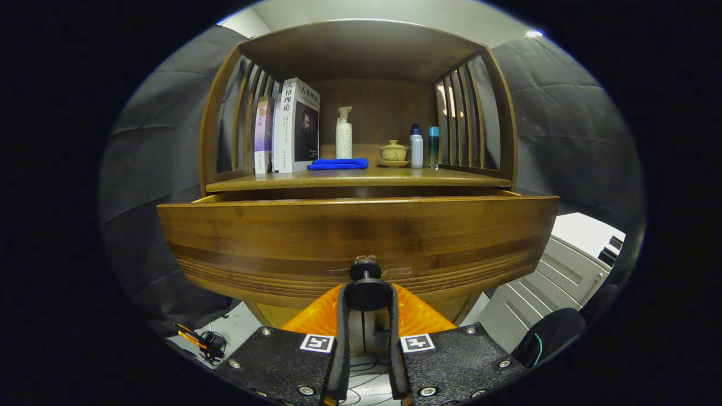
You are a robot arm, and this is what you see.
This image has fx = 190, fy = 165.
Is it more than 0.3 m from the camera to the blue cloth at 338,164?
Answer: yep
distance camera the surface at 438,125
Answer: Close to 0.526 m.
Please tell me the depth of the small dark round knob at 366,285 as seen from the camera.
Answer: I'd say 0.115 m.
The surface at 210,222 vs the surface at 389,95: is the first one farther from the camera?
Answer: nope
